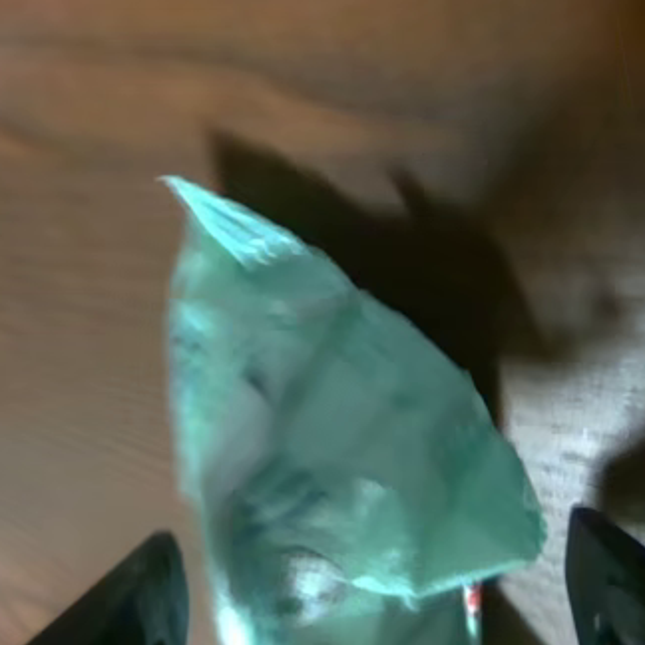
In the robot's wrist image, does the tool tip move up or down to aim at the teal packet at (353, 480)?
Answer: up
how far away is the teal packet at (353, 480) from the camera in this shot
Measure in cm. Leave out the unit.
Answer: 9.0
